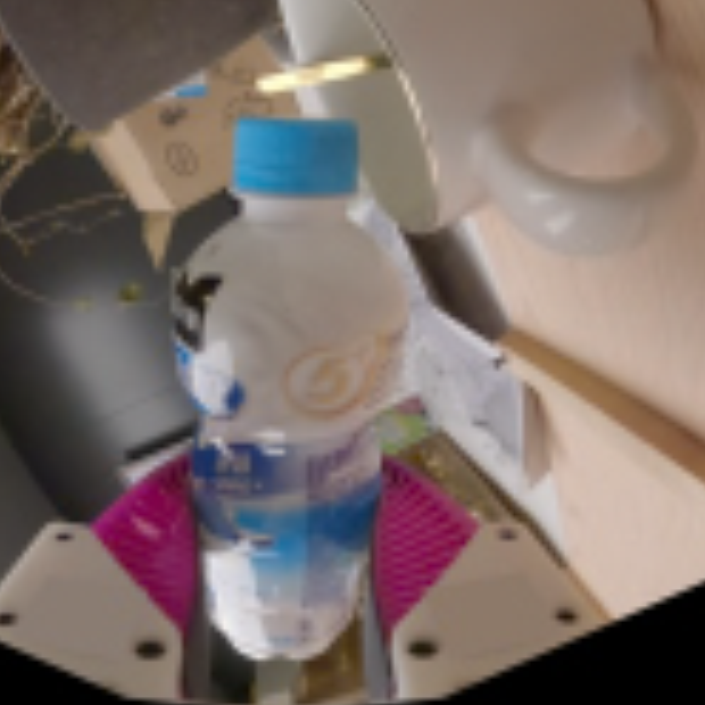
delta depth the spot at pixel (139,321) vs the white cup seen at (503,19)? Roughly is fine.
2250 mm
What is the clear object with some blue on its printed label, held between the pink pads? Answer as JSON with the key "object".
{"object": "plastic bottle"}
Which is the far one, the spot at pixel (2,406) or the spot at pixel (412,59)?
the spot at pixel (2,406)
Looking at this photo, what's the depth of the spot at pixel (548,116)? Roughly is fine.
91 mm
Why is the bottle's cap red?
It isn't red; the cap is blue.
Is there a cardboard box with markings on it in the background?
Yes, there is.
